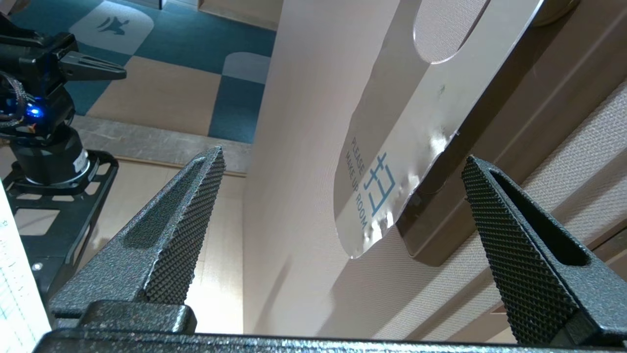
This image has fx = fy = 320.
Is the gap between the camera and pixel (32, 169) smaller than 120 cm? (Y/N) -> Y.
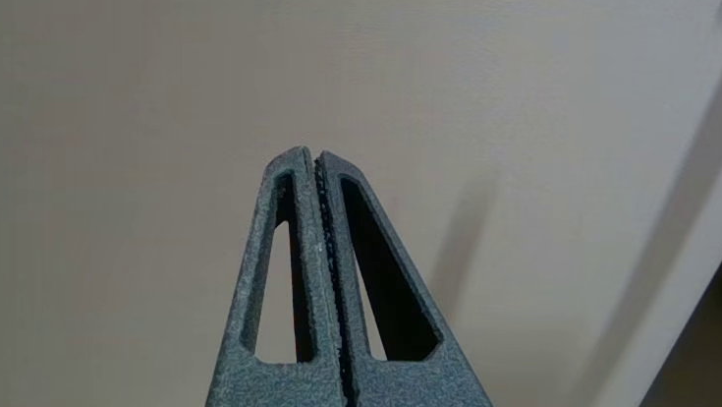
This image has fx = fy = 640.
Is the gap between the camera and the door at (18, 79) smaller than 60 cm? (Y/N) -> Y.
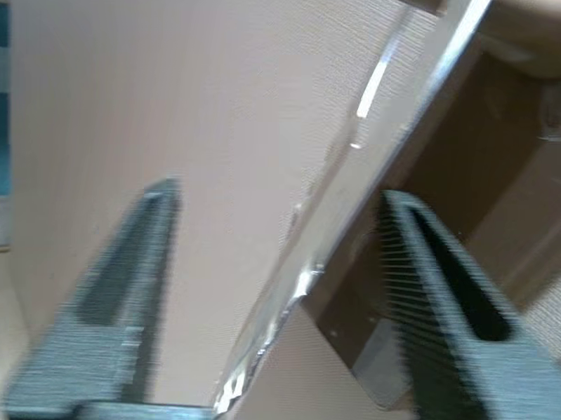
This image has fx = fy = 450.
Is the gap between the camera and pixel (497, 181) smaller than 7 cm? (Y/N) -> N.
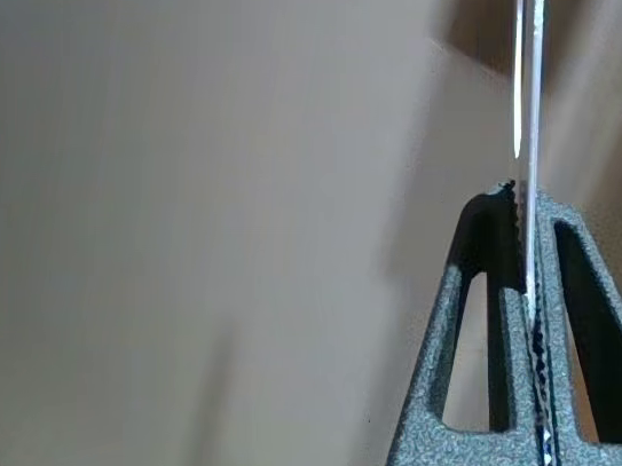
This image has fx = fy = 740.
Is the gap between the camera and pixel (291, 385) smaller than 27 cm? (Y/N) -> N.
